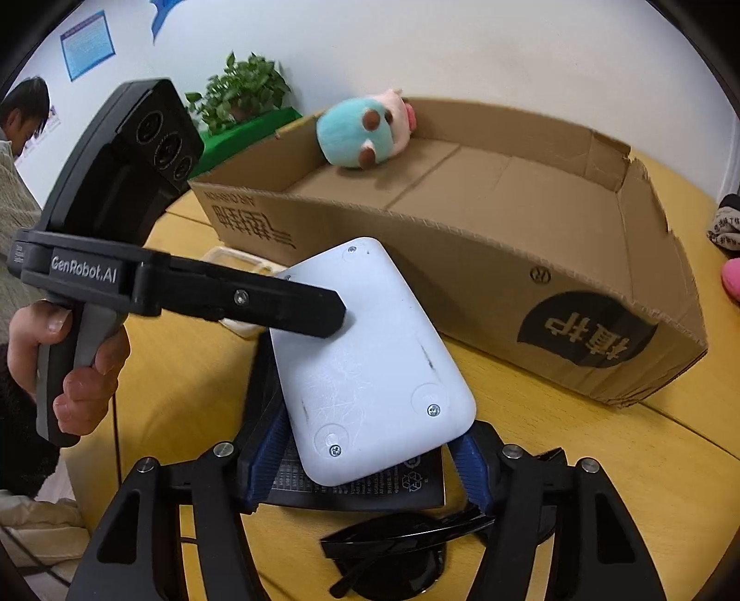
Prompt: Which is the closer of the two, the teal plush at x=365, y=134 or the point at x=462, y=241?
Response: The point at x=462, y=241

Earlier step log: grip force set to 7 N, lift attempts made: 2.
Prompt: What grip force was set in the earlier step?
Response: 7 N

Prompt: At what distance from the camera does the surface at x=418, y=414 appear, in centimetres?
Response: 8.6 cm

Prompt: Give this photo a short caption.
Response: Grippers handling a white device

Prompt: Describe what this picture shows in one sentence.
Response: A gripper holds a white rounded device above a yellow wooden table with sunglasses and an open cardboard box containing a plush toy, while a person's hand holds another black gripper at the left.

